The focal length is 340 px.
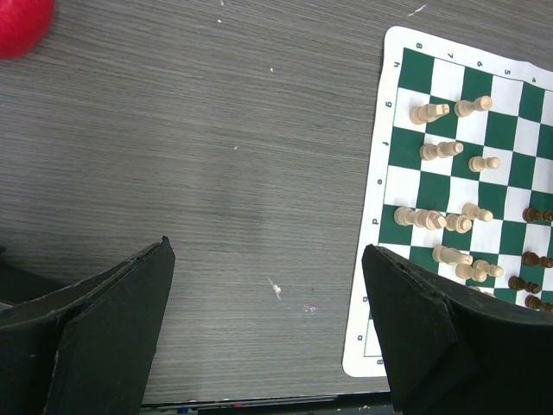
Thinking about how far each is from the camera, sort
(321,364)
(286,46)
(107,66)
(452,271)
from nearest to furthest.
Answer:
(107,66) < (286,46) < (321,364) < (452,271)

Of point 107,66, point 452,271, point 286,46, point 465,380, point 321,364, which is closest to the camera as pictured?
point 465,380

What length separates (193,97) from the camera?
0.882ft

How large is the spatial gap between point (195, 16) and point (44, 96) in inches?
5.00

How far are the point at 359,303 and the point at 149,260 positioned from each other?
0.247 meters

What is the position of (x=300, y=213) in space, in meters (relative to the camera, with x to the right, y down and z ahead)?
(0.020, 0.003, 0.299)

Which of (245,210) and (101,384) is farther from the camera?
(245,210)

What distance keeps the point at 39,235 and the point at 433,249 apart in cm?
34.4

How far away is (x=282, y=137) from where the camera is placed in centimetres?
29.1

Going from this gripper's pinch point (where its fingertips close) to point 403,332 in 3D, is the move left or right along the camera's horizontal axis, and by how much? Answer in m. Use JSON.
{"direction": "right", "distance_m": 0.042}

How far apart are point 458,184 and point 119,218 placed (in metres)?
0.318

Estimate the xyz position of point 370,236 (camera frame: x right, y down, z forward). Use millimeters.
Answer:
(87, 25, 319)

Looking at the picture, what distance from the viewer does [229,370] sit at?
291 millimetres

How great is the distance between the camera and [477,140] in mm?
345

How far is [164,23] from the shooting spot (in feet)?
0.851

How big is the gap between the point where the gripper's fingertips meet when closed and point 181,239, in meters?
0.144

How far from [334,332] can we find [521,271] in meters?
0.230

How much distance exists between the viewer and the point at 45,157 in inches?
9.57

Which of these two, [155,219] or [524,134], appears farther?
[524,134]

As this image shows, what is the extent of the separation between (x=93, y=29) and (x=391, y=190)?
0.917ft

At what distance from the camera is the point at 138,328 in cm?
10.7

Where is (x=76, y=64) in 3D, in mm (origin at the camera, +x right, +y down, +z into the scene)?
(-147, -106, 245)

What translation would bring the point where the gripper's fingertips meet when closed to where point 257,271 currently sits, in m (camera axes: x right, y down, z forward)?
(-0.013, 0.035, 0.143)

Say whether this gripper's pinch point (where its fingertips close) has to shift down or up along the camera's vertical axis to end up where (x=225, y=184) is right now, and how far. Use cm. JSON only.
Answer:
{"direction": "up", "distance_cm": 3.9}

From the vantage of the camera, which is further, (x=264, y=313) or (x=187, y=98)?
(x=264, y=313)

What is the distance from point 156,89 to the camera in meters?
0.261

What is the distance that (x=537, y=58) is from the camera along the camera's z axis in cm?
36.3
